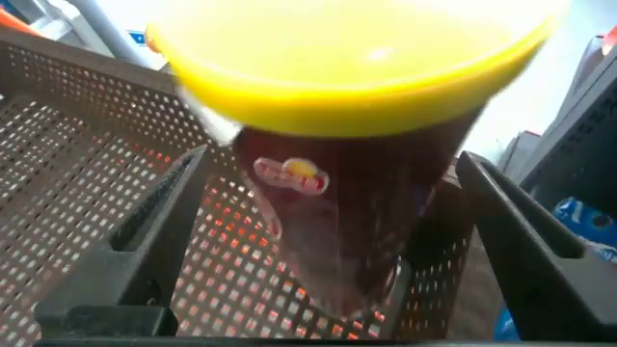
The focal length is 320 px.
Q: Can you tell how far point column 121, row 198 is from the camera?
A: Around 0.331 m.
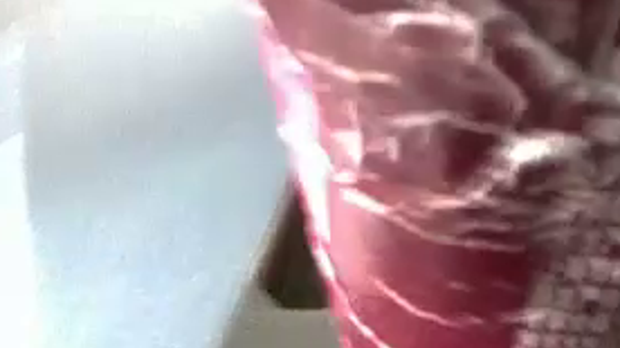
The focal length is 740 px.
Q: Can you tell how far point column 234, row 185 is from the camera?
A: Around 0.237 m.
